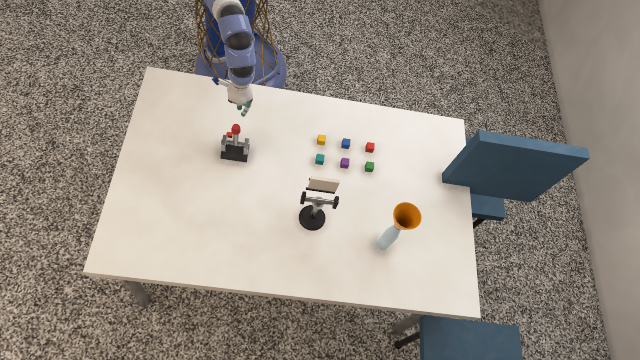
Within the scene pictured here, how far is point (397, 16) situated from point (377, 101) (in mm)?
861

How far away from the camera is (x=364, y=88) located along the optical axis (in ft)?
10.868

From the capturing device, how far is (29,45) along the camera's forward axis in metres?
2.996

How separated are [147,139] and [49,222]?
3.219ft

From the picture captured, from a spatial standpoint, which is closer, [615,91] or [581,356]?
[581,356]

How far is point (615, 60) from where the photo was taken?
3.043 m

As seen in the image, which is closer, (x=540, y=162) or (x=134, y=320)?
(x=540, y=162)

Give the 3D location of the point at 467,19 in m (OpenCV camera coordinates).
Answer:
(1.179, -1.283, 3.822)

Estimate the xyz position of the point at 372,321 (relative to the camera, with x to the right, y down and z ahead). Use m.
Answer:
(0.284, 0.765, 2.584)

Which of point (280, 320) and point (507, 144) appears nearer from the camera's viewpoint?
point (507, 144)

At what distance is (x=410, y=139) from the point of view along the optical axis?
2211 mm

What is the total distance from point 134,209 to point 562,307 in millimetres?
2442

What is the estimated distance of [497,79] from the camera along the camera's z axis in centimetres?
357.7

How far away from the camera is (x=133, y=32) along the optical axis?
3.184 metres

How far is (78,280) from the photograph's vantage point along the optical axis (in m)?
2.417

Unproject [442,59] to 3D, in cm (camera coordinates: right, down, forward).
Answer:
(91.5, -90.0, 357.1)

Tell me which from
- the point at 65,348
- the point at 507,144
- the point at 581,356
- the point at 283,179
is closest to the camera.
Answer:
the point at 507,144

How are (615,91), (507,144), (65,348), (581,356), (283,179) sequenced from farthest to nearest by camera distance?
(615,91) → (581,356) → (65,348) → (283,179) → (507,144)

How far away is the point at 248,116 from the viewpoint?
211.3 cm

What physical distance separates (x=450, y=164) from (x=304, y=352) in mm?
1210

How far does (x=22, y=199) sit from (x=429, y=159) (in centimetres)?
213.0

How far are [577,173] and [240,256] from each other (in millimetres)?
2523

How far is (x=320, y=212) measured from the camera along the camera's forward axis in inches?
76.47
